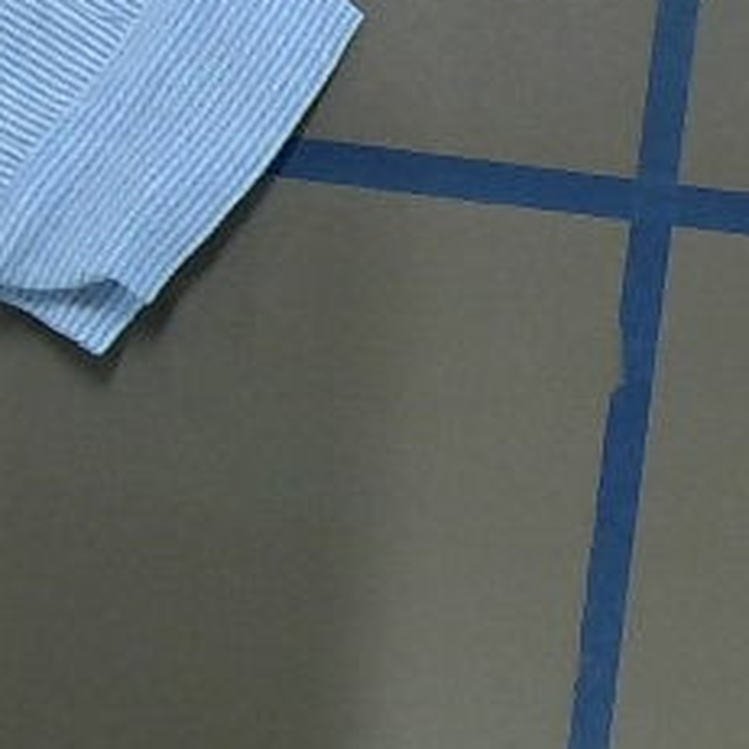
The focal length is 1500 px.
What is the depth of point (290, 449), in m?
0.353
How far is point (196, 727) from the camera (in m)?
0.351
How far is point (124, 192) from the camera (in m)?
0.341
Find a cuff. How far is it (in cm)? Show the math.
Location: (238, 43)
Edges: (89, 92), (237, 197)
Size in the image = sqrt((237 - 89)^2 + (197 - 92)^2) = 181 px
True size ≈ 4.2 cm
Distance from the camera = focal length * true size / size in the image = 1500 * 4.2 / 181 = 34.8 cm
